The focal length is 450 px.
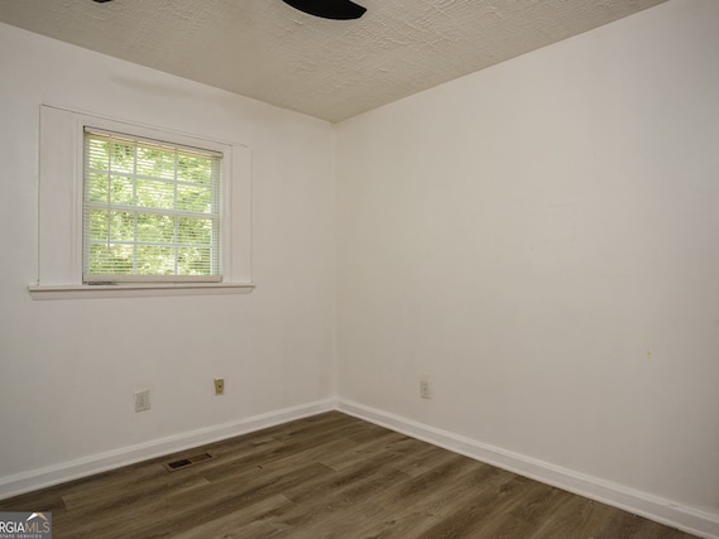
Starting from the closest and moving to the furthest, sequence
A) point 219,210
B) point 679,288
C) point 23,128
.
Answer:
point 679,288 < point 23,128 < point 219,210

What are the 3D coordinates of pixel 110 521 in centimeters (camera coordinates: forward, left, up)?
(213, 116, -118)

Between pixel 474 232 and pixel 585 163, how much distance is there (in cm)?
77

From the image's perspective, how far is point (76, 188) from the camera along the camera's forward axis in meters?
2.64

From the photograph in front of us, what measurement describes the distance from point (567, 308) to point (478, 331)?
59 centimetres

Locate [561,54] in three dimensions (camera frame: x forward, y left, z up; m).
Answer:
(2.46, -1.13, 1.20)

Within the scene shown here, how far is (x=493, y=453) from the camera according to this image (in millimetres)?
2720

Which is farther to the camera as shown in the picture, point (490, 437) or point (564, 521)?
point (490, 437)

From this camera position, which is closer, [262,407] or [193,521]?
[193,521]

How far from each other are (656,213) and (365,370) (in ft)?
7.61

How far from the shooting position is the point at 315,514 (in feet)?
7.16

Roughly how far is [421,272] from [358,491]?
4.89 ft

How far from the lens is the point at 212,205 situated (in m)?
3.22

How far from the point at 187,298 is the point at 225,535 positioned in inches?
61.0

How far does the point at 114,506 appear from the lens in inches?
89.0

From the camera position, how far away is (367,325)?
11.9 ft

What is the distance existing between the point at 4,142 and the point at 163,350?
1.44m

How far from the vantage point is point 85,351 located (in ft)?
8.75

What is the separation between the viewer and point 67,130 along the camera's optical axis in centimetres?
261

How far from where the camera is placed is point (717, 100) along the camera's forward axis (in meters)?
1.94

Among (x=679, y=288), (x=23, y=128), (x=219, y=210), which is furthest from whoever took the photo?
(x=219, y=210)

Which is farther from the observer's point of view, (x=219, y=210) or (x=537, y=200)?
(x=219, y=210)

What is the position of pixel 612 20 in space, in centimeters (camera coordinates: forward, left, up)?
(224, -129, 127)
